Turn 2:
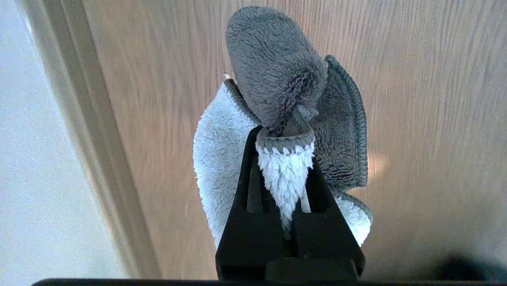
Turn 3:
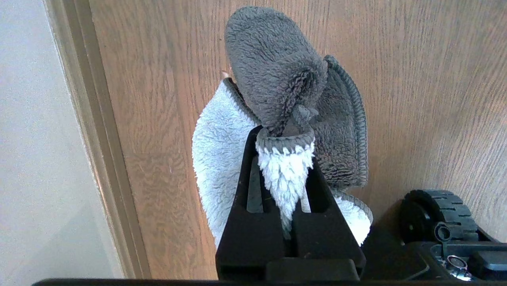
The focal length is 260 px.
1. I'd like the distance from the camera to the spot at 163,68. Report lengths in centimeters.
43.3 cm
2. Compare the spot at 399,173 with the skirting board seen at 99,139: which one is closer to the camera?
the skirting board seen at 99,139
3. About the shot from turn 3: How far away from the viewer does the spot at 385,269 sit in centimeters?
35.7 cm
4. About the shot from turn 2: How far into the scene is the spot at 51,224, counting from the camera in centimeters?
31.2 cm
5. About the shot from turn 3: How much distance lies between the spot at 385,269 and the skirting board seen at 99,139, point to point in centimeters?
47.6 cm
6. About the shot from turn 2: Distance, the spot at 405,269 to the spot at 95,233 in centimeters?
55.8 cm
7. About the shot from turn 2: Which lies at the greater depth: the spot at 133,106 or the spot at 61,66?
the spot at 133,106
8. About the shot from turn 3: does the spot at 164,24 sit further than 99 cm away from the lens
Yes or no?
no
